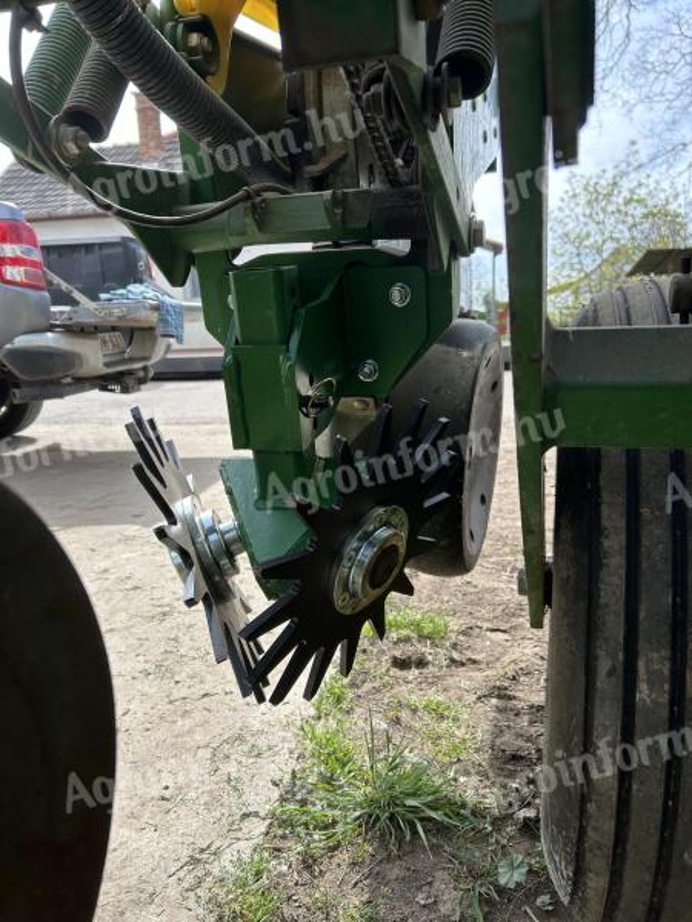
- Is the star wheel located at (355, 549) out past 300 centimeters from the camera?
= nope
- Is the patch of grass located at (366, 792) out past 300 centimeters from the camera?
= nope
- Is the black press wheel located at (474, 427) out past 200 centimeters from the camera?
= nope
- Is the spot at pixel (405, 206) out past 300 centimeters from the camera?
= nope
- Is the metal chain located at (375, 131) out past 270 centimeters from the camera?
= nope
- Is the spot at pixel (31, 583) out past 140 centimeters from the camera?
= nope
